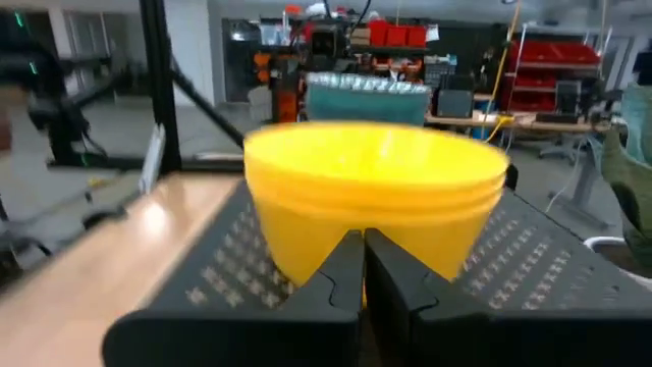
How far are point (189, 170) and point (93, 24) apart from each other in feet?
17.537

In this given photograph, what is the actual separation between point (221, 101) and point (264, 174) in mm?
5351

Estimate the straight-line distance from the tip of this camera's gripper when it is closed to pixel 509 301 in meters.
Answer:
0.092

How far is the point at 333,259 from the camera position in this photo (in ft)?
0.262

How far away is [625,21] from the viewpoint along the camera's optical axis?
13.031ft

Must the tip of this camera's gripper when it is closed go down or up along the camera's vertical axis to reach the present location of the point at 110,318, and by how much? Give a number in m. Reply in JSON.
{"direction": "down", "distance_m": 0.116}

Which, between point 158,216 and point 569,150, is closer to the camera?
point 158,216

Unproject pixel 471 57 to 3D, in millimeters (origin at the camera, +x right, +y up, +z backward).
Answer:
(1723, 1514, -3903)

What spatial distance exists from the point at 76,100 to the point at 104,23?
512.5 cm

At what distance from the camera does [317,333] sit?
3.3 centimetres

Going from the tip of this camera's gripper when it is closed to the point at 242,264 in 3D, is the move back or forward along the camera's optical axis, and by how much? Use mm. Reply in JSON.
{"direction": "forward", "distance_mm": 56}

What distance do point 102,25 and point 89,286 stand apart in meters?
5.643

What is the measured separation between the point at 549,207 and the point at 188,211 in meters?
3.011

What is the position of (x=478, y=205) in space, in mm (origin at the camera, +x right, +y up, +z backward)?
(57, -8, -123)

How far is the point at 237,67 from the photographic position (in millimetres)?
4959

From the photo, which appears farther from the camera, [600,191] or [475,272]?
[600,191]

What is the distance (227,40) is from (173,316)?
545.3 cm

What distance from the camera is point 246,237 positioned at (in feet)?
0.617

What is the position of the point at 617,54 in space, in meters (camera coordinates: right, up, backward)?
(3.637, 1.619, -4.057)

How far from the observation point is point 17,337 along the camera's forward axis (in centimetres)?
29.5

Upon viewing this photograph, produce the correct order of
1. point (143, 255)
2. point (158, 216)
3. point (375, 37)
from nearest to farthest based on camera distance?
point (143, 255) → point (158, 216) → point (375, 37)

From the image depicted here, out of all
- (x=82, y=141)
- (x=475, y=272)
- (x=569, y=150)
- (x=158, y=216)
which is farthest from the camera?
(x=569, y=150)

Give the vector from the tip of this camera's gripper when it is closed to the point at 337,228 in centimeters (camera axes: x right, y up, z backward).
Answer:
(-0.7, 0.2, -1.4)

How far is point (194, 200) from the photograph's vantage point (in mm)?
600

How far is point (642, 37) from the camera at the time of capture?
3.956 metres

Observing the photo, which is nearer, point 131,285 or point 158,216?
point 131,285

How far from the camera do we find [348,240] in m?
0.092
